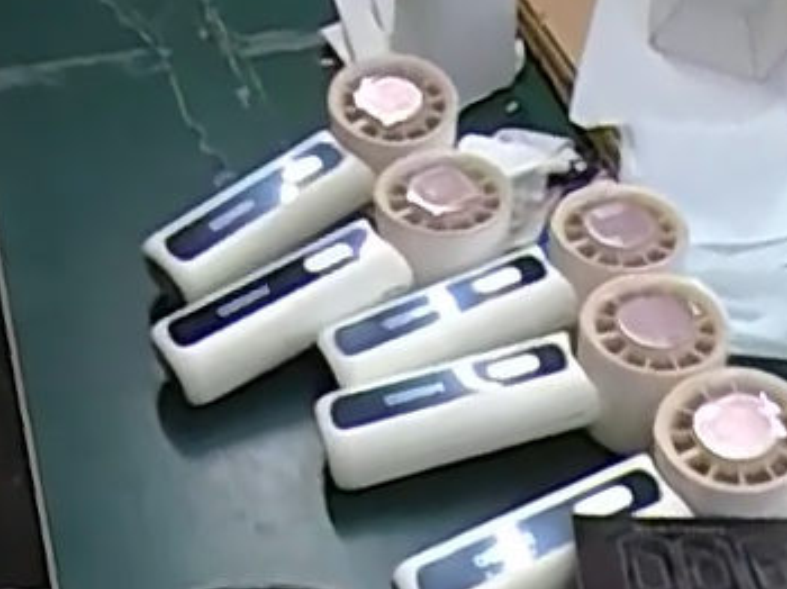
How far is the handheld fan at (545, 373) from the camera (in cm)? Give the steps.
Edges: (333, 484), (726, 325)
Real span ≈ 16.1 cm
Span in pixels = √((726 - 333)² + (484 - 325)²) = 424 px
Focal length ≈ 1280 px
Distance from the camera = focal length · real span / span in pixels = 1280 · 16.1 / 424 = 48.6 cm
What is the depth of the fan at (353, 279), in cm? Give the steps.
Edges: (170, 372), (509, 180)
Real span ≈ 16.1 cm
Span in pixels = √((509 - 170)² + (372 - 180)²) = 390 px
Distance from the camera = focal length · real span / span in pixels = 1280 · 16.1 / 390 = 52.8 cm
